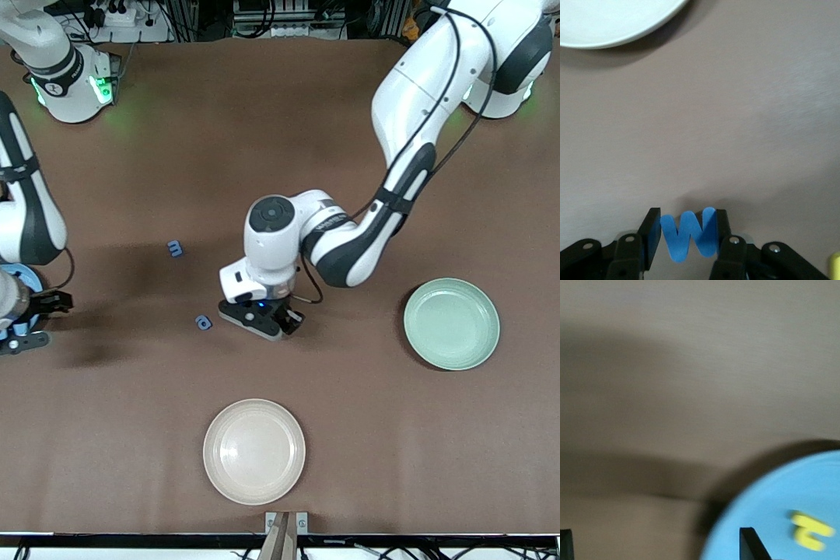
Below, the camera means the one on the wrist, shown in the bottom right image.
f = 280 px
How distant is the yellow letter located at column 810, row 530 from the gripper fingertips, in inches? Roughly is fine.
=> 5 inches
